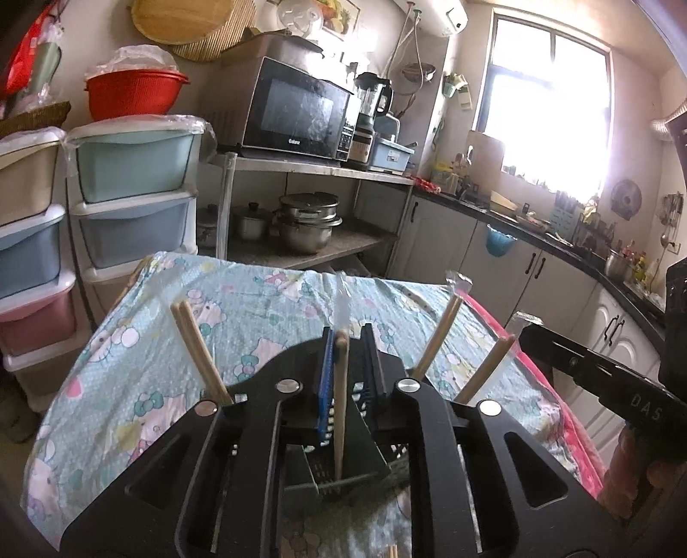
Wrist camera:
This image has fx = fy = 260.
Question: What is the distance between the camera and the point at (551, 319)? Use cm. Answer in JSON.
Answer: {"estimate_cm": 113.0}

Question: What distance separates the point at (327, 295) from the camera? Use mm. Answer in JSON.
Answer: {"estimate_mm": 506}

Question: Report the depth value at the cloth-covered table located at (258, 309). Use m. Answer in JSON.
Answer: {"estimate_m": 0.421}

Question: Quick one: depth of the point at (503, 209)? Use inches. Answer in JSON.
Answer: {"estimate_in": 55.8}

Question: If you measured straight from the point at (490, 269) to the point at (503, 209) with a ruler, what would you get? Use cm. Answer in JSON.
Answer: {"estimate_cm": 44.5}

